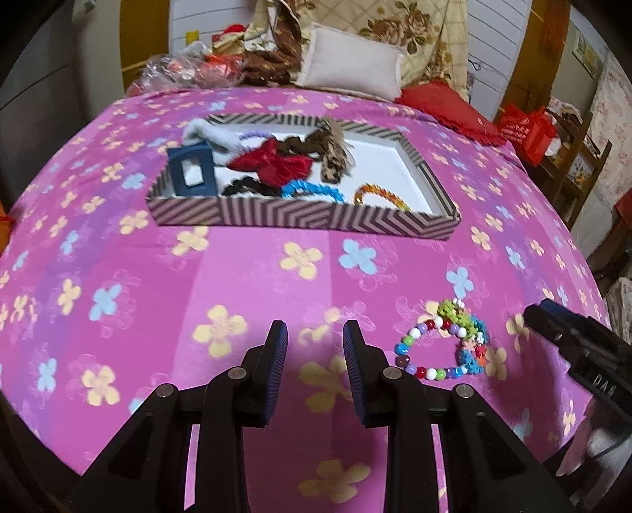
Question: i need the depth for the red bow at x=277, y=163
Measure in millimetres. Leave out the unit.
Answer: 264

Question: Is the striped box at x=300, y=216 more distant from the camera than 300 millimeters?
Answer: no

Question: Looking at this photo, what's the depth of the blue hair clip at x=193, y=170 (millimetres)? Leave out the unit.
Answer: 274

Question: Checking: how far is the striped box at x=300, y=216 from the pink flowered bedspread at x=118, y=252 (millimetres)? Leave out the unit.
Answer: 194

